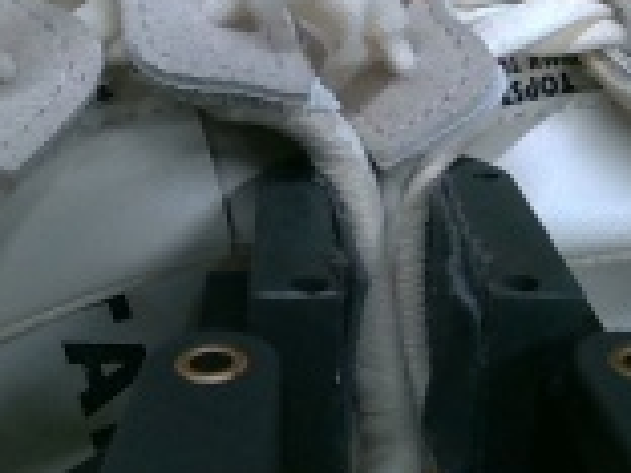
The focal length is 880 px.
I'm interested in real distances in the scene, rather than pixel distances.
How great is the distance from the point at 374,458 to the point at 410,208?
27mm

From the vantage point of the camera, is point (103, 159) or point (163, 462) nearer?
point (163, 462)

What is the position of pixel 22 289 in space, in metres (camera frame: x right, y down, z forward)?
(-0.031, 0.005, 0.091)

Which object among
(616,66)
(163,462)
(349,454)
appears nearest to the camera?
(163,462)

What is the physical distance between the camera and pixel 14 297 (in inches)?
3.58

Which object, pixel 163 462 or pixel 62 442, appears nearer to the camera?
pixel 163 462

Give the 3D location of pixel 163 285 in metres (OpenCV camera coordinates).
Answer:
(-0.017, 0.005, 0.096)

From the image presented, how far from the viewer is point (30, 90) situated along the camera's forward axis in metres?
0.08

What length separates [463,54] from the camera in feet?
0.32

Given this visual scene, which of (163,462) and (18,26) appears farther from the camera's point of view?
(18,26)

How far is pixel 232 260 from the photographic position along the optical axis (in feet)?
0.32

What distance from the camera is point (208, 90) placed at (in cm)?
8.7

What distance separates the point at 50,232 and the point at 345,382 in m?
0.04

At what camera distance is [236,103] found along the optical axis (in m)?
0.09

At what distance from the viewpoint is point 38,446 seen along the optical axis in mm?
96

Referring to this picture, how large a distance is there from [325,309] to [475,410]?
0.053 feet

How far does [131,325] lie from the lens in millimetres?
97

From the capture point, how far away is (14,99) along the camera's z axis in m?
0.08

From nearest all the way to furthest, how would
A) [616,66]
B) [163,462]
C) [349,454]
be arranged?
[163,462]
[349,454]
[616,66]

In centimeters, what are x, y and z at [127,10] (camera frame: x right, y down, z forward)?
(-2.0, -2.4, 8.9)

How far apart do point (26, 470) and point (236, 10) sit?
0.179ft

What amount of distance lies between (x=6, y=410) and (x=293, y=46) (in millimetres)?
50
